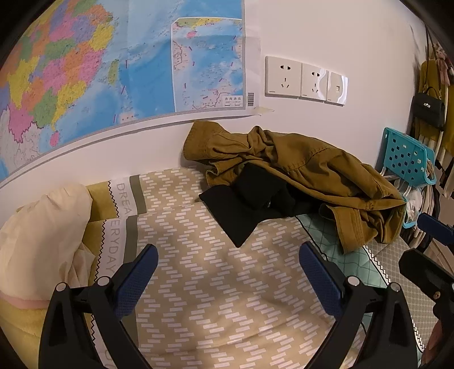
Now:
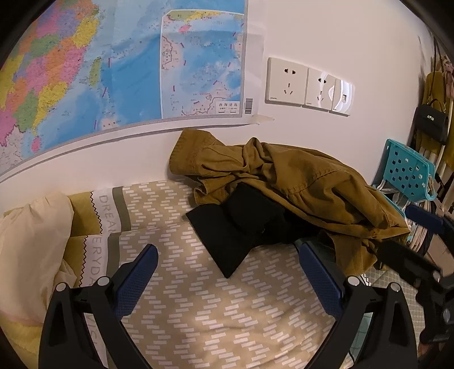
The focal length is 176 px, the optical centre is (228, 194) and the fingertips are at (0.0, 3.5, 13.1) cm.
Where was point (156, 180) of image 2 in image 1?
[170, 167]
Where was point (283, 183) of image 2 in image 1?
[284, 162]
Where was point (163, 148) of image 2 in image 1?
[177, 138]
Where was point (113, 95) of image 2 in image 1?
[130, 92]
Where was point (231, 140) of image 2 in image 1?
[236, 129]
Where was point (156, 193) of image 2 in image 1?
[170, 179]
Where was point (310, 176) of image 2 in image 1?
[307, 154]
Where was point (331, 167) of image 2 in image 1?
[324, 145]
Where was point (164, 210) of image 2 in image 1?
[177, 195]
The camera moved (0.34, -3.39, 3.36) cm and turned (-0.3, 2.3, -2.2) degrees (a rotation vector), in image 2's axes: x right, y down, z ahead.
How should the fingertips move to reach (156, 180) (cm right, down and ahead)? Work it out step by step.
Same point in image 1: (170, 167)
Lens distortion: small
With the camera's turn undone = (170, 167) rotated by (0.3, -2.3, 2.2) degrees = (163, 163)
Shift in y = 163 - 180 = -17 px
Pixels from centre = 163 - 194 = -31 px
Depth = (focal length * move down - pixels from centre * move ahead) / shift = (176 * (-3.39) - (-31) * 3.36) / (-17) = (-596.64 - (-104.16)) / (-17) = -492.48 / (-17) = 29.0 cm
Right of the camera: about -12.6 cm
Down from the camera: about -2.5 cm
From the fingertips = (right, down, depth) - fingertips = (-12.6, -2.5, 29.0) - (0.0, 3.5, 13.1) = (-12.6, -6.0, 15.9) cm
If I closed now, would that point be between the fingertips? no
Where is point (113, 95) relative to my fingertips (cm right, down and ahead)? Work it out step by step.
Same point in image 1: (130, 92)
Lens distortion: too large to triangulate
Depth by eye: about 18.5 cm
Right of the camera: about -16.8 cm
Down from the camera: about -14.5 cm
From the fingertips = (right, down, depth) - fingertips = (-16.8, -14.5, 18.5) - (0.0, 3.5, 13.1) = (-16.8, -18.0, 5.4) cm
If I closed now, would that point be between the fingertips? no
